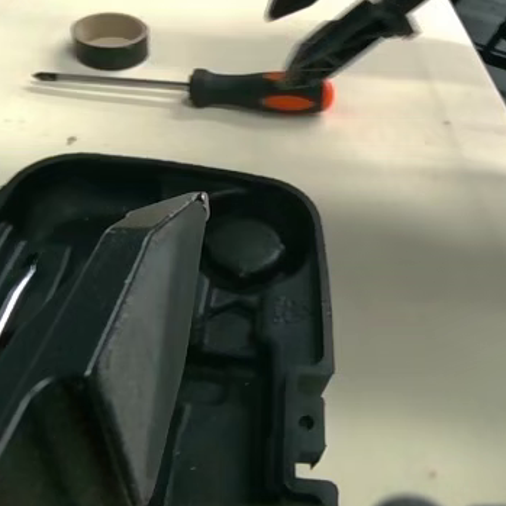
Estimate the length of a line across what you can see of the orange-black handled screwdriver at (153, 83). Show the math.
Real size ≈ 19.5 cm
Edge pixels: (34, 74), (333, 97)
Apparent size = √((333 - 34)² + (97 - 74)²) = 300 px
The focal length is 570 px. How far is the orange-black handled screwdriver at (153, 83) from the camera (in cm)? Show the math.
Distance from the camera = focal length · real size / apparent size = 570 · 19.5 / 300 = 37.0 cm
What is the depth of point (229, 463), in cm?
19.2
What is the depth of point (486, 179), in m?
0.358
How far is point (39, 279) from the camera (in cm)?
22.3
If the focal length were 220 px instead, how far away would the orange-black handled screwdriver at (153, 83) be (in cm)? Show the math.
Distance from the camera = focal length · real size / apparent size = 220 · 19.5 / 300 = 14.3 cm
